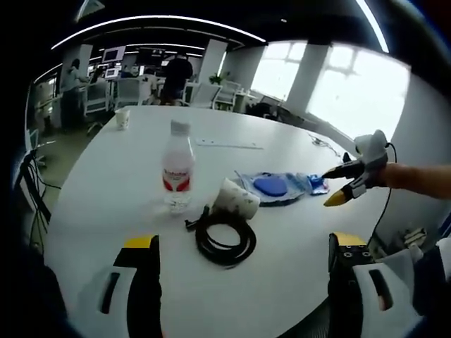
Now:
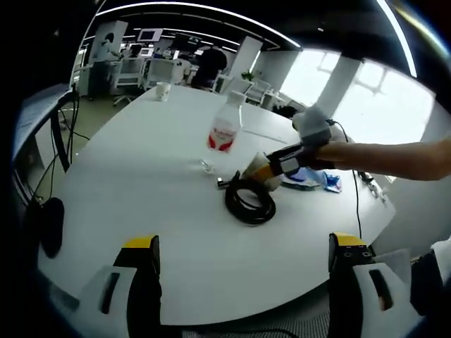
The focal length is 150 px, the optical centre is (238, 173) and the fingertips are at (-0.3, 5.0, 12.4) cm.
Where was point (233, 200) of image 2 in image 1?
[207, 242]
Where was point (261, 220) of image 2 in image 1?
[241, 257]
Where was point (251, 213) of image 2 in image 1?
[229, 253]
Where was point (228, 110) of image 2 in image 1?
[176, 143]
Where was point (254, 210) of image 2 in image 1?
[231, 249]
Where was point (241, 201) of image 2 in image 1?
[215, 243]
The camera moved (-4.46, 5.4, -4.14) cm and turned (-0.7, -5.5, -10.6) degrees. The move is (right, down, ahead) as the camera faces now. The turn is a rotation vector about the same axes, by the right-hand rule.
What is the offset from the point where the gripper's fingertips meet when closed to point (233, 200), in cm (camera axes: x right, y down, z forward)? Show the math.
Same point in image 1: (207, 242)
Lens distortion: too large to triangulate
Depth ≈ 27.5 cm
Right of the camera = (x - centre x) * depth / focal length = (233 - 238) * 27.5 / 150 = -0.9 cm
Down from the camera = (y - centre y) * depth / focal length = (200 - 173) * 27.5 / 150 = 5.0 cm
From the fingertips = (right, down, depth) - fingertips = (-0.9, 5.0, 27.5) - (-0.3, 5.0, 12.4) = (-0.6, 0.0, 15.1) cm
Is that point where the fingertips would close? no
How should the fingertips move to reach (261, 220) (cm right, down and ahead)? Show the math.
Same point in image 1: (241, 257)
Lens distortion: too large to triangulate
Depth ≈ 26.7 cm
Right of the camera ≈ 4.1 cm
Down from the camera ≈ 8.8 cm
From the fingertips = (right, down, depth) - fingertips = (4.1, 8.8, 26.7) - (-0.3, 5.0, 12.4) = (4.4, 3.8, 14.3) cm
Is that point where the fingertips would close? no
